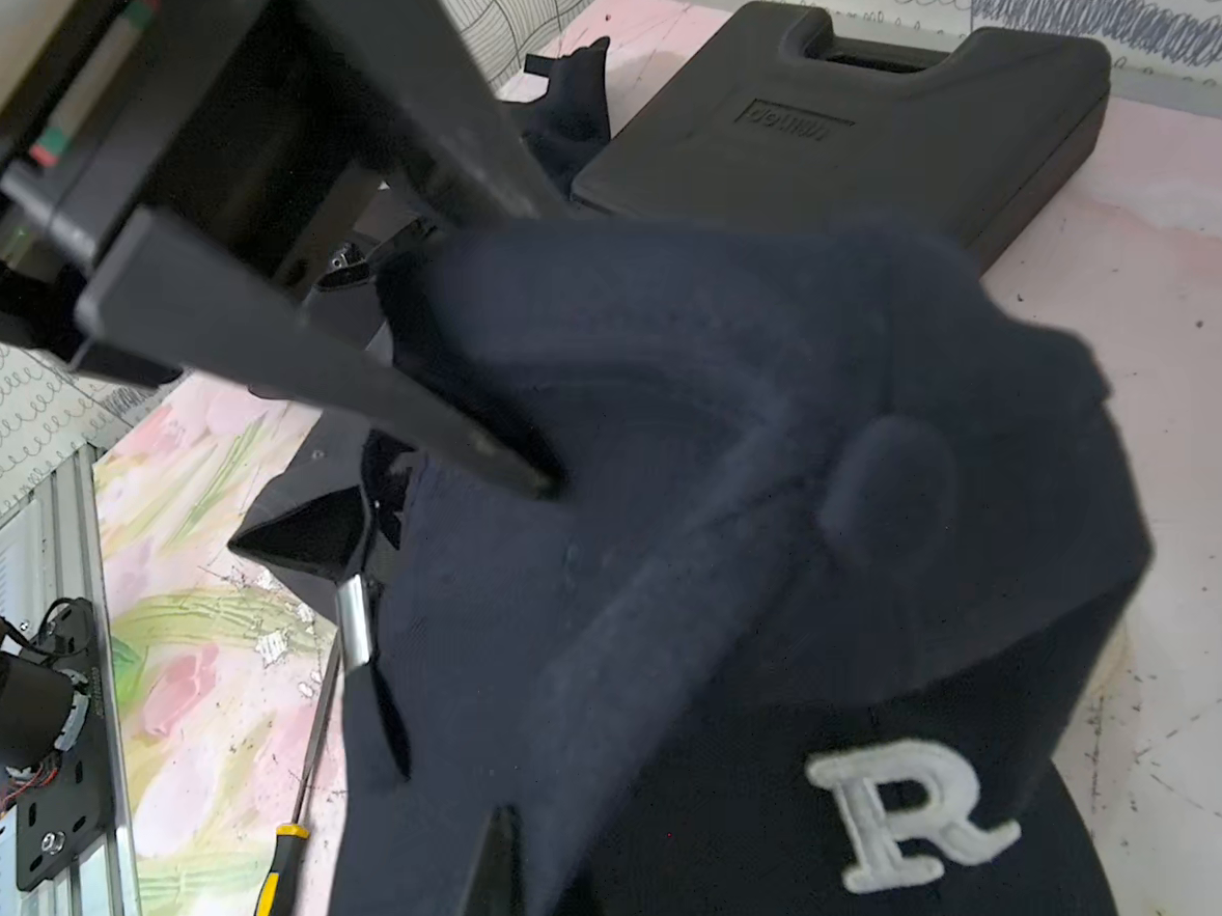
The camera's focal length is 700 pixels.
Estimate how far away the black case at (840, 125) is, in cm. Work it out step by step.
Physical size: about 23.8 cm
Edge pixels: (656, 97), (1081, 162)
Size in pixels = sqrt((1081 - 656)^2 + (162 - 97)^2) = 430 px
Distance = focal length * physical size / size in pixels = 700 * 23.8 / 430 = 38.7 cm
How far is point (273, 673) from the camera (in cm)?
45.3
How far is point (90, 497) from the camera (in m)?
0.671
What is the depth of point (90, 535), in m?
0.636
